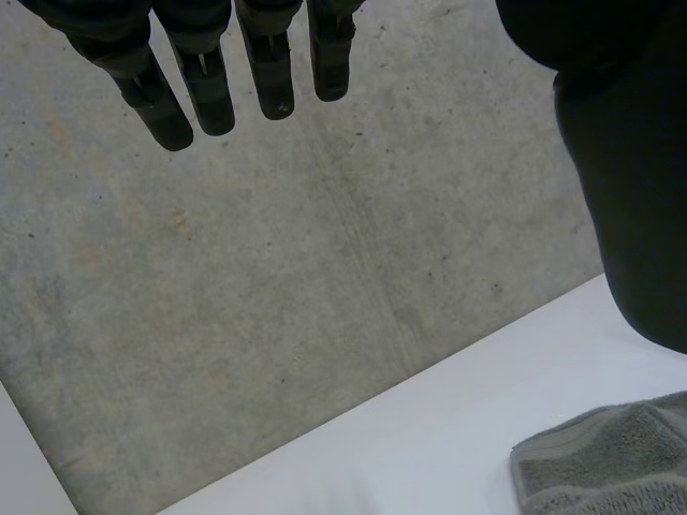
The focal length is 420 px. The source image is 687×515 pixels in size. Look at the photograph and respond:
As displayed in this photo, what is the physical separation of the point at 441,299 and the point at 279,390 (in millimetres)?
322

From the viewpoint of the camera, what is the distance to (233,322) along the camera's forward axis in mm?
678

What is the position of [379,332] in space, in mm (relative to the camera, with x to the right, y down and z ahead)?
(61, 124, 734)

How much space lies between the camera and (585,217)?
81.3 cm

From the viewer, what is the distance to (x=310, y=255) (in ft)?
2.296

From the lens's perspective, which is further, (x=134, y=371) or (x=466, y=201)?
(x=466, y=201)

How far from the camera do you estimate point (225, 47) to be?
2.139 feet

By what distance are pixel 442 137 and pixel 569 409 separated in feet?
1.547

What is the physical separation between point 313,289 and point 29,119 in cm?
48.5

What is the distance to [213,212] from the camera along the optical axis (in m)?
0.662

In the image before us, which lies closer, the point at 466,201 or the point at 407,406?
the point at 407,406

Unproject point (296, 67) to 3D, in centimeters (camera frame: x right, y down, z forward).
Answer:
(-7.7, -31.4, 67.9)

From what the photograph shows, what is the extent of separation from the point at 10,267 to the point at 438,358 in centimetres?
69.2

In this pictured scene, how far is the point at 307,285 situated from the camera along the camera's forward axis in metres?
0.702

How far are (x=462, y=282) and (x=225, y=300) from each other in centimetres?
41.3

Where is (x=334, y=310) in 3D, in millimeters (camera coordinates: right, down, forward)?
(-17, 84, 714)

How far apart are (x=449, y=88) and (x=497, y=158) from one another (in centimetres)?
15.2

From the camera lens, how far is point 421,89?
0.727 m

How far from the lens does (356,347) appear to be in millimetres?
726

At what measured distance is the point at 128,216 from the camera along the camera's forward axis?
63.5 centimetres
